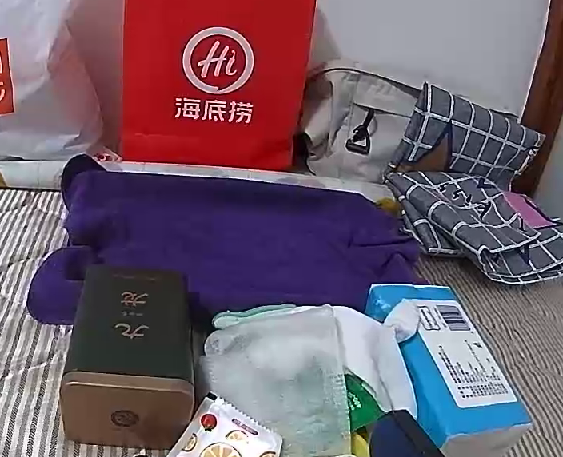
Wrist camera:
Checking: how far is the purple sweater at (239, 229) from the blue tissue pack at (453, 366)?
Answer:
~27.9 centimetres
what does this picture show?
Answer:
a striped bedspread with a folded purple cloth, a dark tin, a blue pack and other small items on it, plus bags and checked fabric behind them.
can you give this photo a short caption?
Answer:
assorted belongings on a striped bedspread
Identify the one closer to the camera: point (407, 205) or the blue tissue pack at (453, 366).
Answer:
the blue tissue pack at (453, 366)
